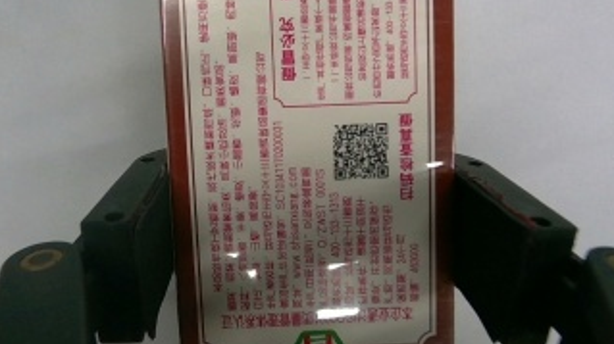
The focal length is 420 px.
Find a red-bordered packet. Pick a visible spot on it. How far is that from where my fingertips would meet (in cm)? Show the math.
Where the fingertips would meet: at (301, 181), depth ≈ 11.4 cm
Red-bordered packet: at (308, 4), depth ≈ 7.5 cm
Forward = object depth - fingertip depth = 7.5 - 11.4 = -3.9 cm
Right of the fingertips ≈ -0.2 cm
Down from the fingertips ≈ -3.4 cm
Total distance = √(forward² + right² + down²) = √((-3.9)² + (-0.2)² + (-3.4)²) = 5.2 cm
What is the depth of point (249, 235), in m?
0.08
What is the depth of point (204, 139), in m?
0.08
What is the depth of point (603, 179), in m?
0.12
